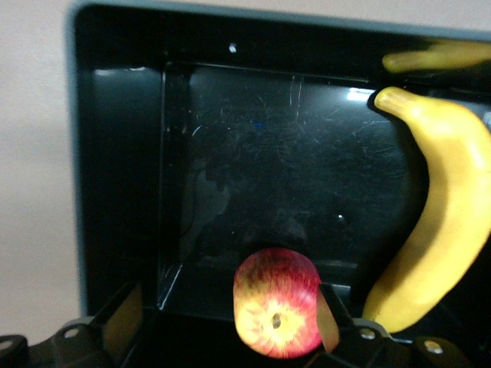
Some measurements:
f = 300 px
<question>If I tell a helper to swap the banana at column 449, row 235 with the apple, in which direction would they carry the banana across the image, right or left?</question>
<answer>Left</answer>
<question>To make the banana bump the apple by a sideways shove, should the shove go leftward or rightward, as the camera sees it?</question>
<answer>Leftward</answer>
